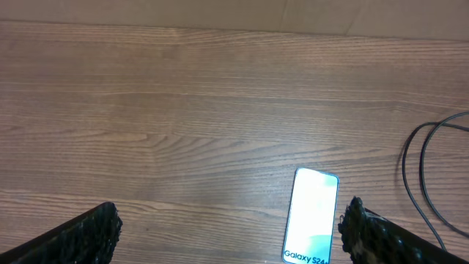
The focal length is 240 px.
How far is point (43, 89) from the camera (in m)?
0.49
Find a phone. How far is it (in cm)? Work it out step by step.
Position in the image: (310, 224)
Opposite edges: (289, 214), (333, 220)
Apparent span = sqrt((333 - 289)^2 + (220 - 214)^2) = 44 px
Actual span: about 7.4 cm
Distance from the camera = focal length * actual span / apparent span = 240 * 7.4 / 44 = 40.4 cm
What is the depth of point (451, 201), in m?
0.41
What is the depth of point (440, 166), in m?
0.43
